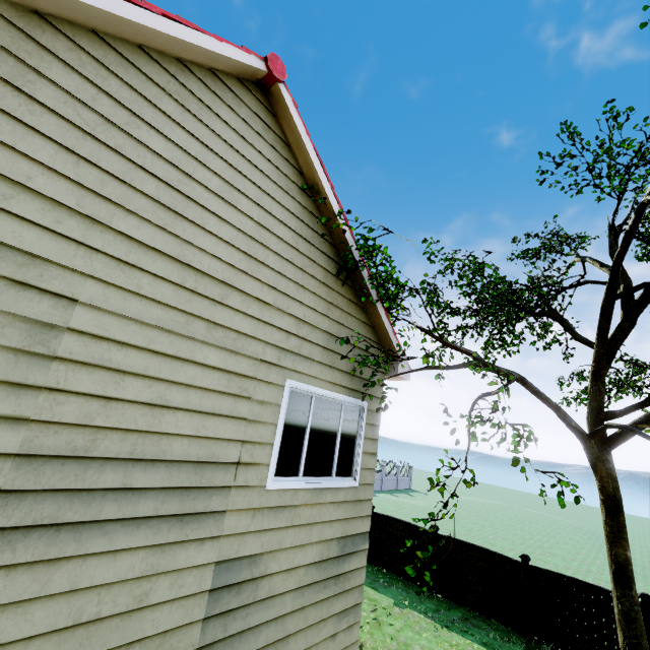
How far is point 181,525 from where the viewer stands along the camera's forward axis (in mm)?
3287

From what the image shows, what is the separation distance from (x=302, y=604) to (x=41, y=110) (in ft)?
20.1

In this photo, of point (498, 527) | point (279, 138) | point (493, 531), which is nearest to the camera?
point (279, 138)

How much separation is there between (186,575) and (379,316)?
4.51 m

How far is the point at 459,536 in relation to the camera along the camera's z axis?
769 inches

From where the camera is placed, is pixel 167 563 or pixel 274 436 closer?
pixel 167 563

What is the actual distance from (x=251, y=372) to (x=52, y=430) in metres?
1.95

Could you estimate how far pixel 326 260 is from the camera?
17.6 ft

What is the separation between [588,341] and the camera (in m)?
7.99

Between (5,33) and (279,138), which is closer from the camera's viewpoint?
(5,33)

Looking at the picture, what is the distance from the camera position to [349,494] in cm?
528

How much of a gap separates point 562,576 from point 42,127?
14.6m

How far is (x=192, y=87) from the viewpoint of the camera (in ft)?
12.5

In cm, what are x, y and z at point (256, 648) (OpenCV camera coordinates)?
(-80, 376, 378)

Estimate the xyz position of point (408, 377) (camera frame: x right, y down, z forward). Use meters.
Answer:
(1.69, 1.05, 6.54)

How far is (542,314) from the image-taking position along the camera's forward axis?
8.70 meters

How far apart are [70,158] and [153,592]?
4.03m

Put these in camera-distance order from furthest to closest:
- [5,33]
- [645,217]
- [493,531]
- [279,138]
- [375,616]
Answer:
[493,531]
[375,616]
[645,217]
[279,138]
[5,33]

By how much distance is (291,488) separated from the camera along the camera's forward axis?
173 inches

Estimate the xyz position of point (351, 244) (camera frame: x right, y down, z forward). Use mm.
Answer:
(454, -1362, 5480)

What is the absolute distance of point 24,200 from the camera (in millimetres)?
2615

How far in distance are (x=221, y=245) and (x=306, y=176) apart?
6.72 feet
